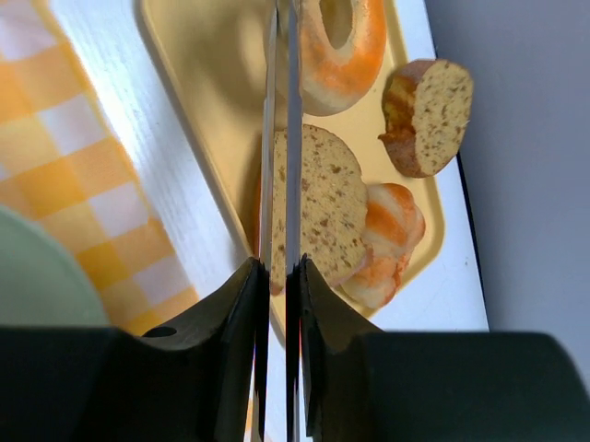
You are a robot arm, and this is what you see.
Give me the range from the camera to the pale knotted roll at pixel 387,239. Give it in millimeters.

279

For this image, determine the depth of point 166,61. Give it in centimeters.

21.3

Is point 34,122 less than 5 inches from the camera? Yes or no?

no

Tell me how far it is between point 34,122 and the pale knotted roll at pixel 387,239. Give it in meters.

0.236

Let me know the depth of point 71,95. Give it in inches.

7.4

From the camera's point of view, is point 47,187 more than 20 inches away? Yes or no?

no

